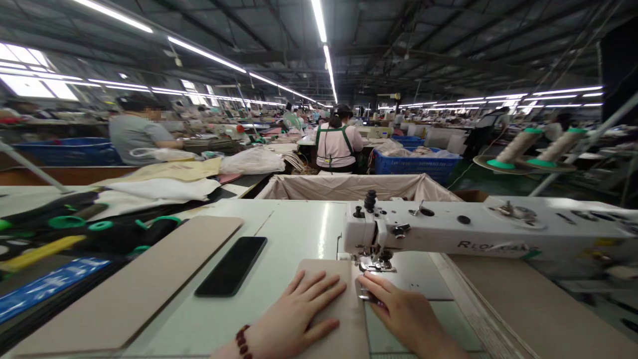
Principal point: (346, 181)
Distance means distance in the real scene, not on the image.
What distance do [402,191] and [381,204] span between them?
82.0 cm

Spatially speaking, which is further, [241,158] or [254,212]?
[241,158]

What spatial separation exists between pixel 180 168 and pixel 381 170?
52.96 inches

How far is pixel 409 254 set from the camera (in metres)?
0.407

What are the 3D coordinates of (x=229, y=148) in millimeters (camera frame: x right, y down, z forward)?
(-809, -300, 1096)

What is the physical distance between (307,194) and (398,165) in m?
0.842

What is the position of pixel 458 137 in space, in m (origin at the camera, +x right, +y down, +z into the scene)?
(2.758, -1.399, 3.853)

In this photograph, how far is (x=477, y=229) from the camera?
0.238 meters

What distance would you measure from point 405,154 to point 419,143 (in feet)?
4.091

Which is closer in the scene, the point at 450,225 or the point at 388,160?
the point at 450,225

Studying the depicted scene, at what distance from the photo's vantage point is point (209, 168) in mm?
878

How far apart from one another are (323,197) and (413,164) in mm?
870

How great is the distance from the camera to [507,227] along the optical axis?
0.793 ft

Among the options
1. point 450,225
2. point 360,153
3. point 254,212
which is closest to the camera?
point 450,225

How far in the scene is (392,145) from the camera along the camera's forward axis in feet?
4.280

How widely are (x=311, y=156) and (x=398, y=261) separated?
6.627 feet

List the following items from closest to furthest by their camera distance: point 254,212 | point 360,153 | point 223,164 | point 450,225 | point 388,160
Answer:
point 450,225 → point 254,212 → point 223,164 → point 388,160 → point 360,153

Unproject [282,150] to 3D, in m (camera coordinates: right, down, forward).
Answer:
(-0.564, -0.361, 1.414)

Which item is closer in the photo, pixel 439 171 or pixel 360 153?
pixel 439 171

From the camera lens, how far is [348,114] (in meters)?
1.331

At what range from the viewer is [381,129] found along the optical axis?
1.718 meters

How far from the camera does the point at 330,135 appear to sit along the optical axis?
1313mm

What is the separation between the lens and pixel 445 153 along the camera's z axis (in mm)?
1433
